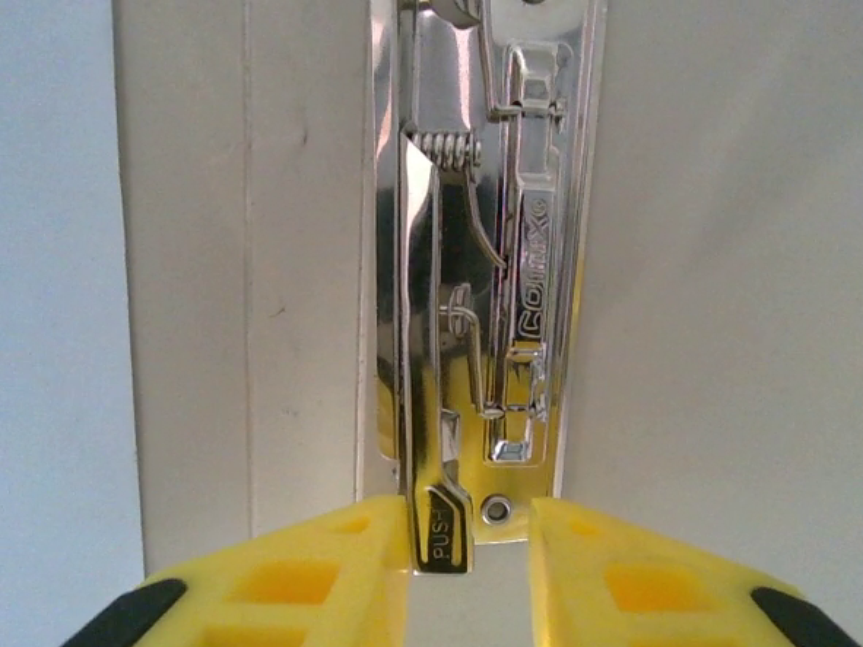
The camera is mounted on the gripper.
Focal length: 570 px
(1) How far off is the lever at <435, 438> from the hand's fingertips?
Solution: 1.7 centimetres.
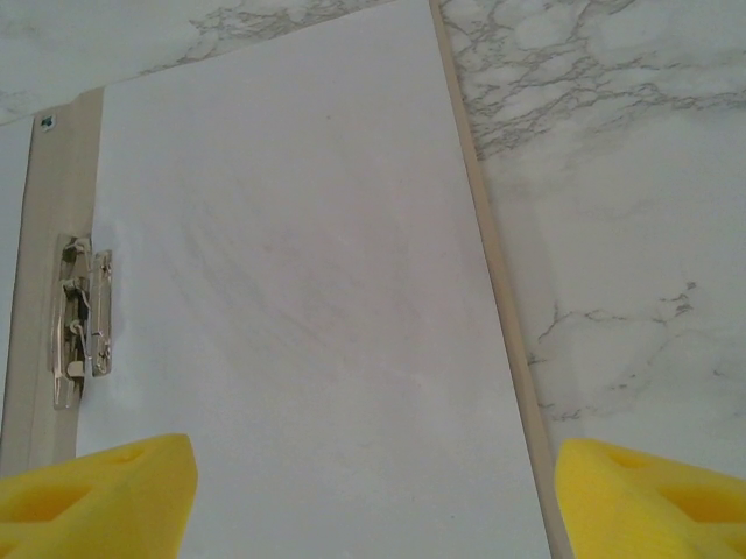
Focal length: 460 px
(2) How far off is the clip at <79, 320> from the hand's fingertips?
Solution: 22.5 centimetres.
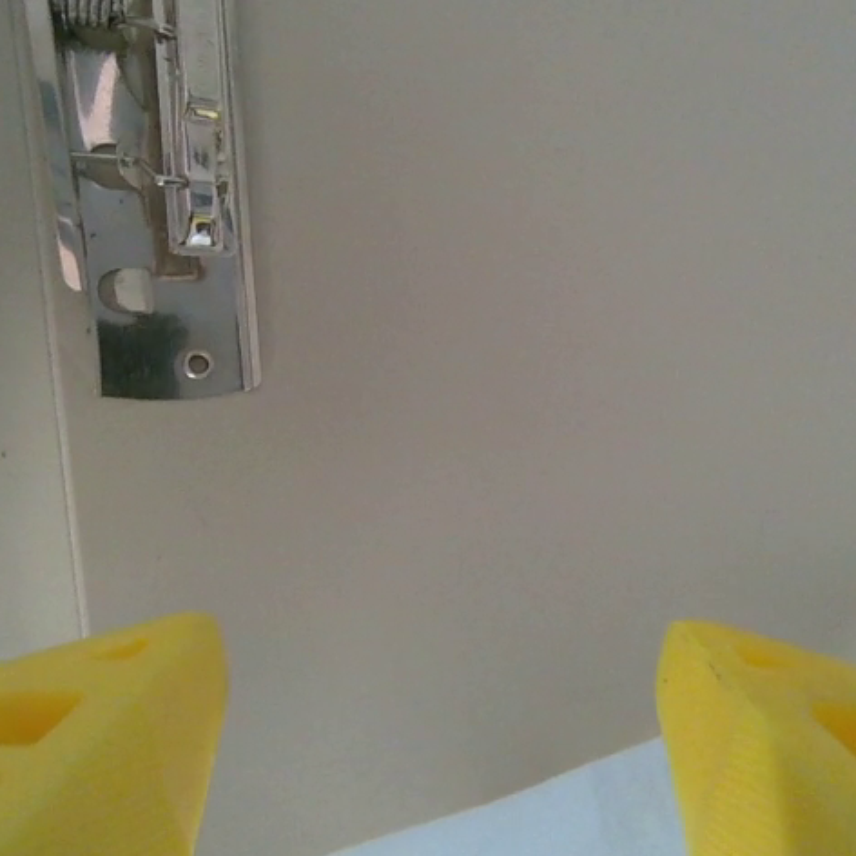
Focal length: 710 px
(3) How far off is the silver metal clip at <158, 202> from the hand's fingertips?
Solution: 9.7 centimetres.
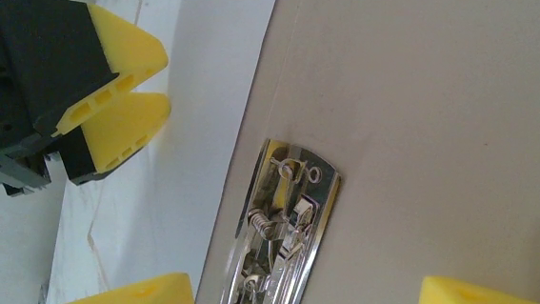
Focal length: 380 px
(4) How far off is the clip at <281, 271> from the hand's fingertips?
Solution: 5.4 centimetres.
